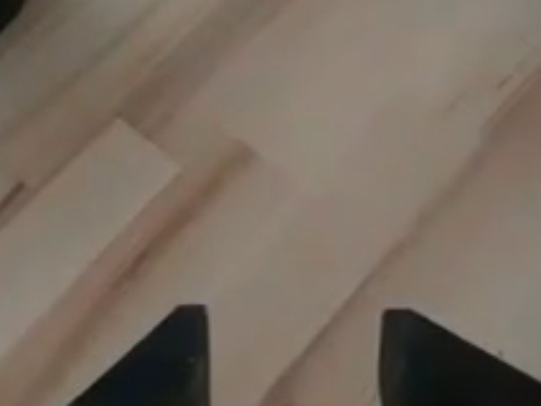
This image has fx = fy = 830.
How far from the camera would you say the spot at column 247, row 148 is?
36.2 centimeters.
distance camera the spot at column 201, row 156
36.3 centimeters.
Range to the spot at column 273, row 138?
36.3 centimeters.
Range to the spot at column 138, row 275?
34.3 centimeters.
